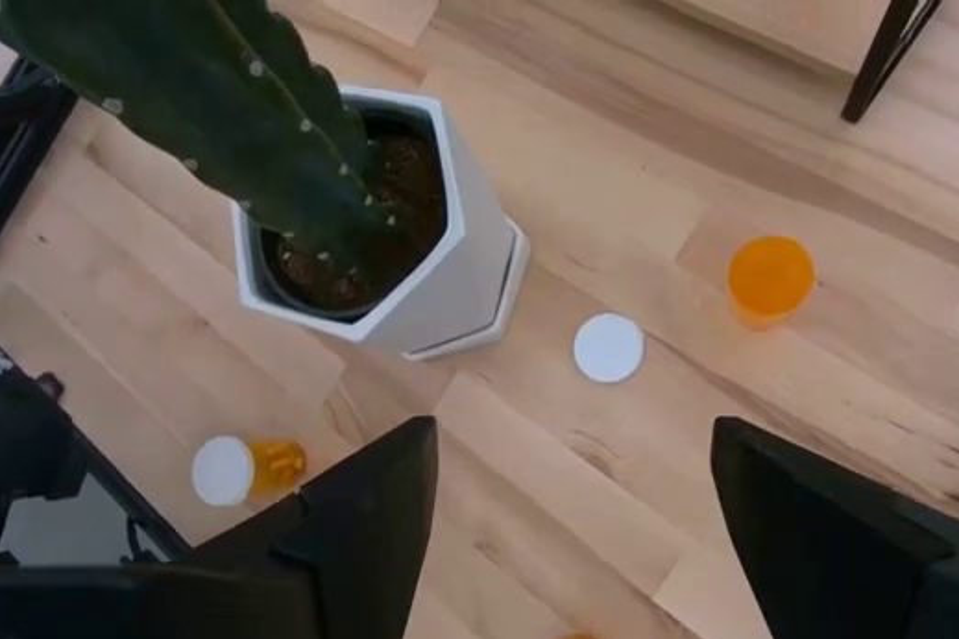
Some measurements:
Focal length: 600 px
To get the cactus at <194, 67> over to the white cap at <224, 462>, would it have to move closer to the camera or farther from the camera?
farther
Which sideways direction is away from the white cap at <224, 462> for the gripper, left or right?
right
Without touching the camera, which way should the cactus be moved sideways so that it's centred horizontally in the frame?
right
